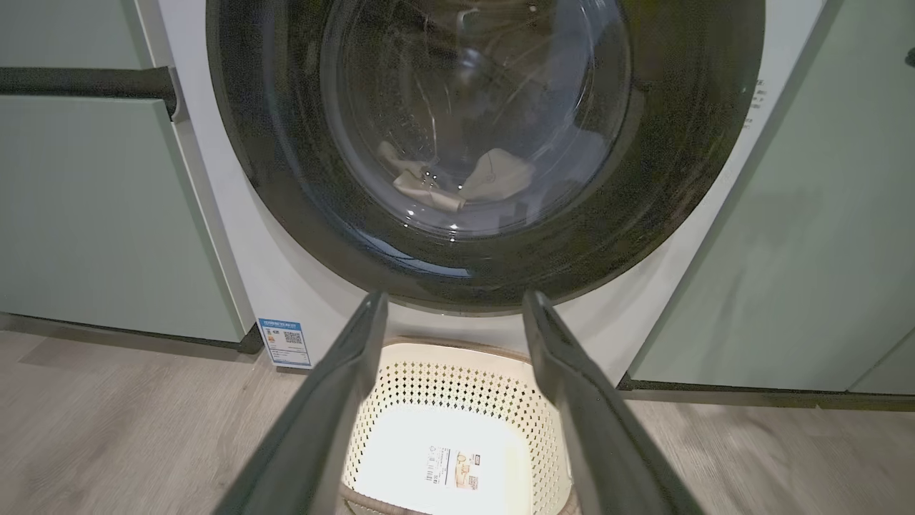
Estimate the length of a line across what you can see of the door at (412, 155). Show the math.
True size: about 46.2 cm
Edge pixels: (236, 155), (728, 155)
Size in the image = 728 - 236 = 492 px
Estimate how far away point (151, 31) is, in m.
0.32
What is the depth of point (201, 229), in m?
0.45
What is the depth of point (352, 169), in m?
0.39
